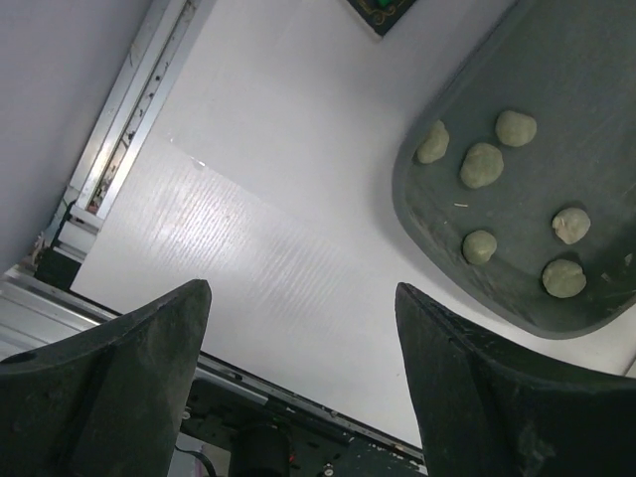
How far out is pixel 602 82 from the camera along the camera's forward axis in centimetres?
31.7

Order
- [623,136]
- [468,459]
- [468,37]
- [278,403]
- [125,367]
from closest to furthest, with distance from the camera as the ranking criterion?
[125,367] < [468,459] < [468,37] < [623,136] < [278,403]

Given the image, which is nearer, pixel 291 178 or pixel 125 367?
pixel 125 367

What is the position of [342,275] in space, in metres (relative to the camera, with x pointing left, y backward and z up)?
(-0.024, -0.371, -0.033)

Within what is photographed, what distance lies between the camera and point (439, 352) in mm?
112

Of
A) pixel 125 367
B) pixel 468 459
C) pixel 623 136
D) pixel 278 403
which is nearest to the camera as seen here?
pixel 125 367

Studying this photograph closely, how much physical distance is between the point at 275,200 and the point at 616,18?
11.94 inches

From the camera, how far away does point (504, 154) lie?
334 millimetres

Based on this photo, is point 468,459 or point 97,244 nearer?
point 468,459

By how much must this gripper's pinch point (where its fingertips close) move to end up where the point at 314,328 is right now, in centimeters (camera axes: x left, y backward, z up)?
(0.4, -24.2, -6.9)

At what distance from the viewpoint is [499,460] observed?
0.277 ft

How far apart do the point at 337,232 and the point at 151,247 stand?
0.166 meters

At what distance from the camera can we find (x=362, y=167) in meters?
0.332

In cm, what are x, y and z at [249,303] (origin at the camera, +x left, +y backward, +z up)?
(6.4, -37.5, -6.0)

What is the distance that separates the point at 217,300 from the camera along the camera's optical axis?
371 mm

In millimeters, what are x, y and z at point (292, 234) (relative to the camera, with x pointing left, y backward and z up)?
(22, -350, 6)

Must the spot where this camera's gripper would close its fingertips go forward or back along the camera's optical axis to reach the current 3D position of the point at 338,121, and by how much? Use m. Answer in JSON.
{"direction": "forward", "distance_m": 0.166}

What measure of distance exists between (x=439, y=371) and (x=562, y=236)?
12.37 inches

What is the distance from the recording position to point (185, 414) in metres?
0.104

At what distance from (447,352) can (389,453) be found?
16.87 inches

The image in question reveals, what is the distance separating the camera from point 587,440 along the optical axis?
6.3cm

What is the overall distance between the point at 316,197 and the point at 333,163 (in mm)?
33

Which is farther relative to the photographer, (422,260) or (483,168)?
(422,260)

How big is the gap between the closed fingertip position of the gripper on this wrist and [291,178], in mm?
197

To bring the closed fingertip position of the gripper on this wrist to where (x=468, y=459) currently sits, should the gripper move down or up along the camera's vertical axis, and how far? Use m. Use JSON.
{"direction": "down", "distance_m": 0.035}

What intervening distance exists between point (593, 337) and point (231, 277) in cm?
39.7

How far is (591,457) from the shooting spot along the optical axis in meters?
0.064
